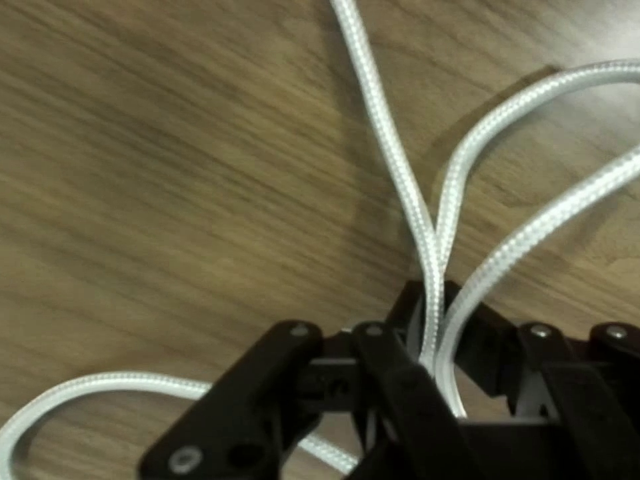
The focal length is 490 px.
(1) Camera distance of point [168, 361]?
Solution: The image puts point [168, 361] at a depth of 179 mm.
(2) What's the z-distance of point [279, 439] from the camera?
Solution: Point [279, 439] sits 93 mm from the camera.
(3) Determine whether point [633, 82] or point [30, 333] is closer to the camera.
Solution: Of point [633, 82] and point [30, 333], the shallower in depth is point [633, 82].
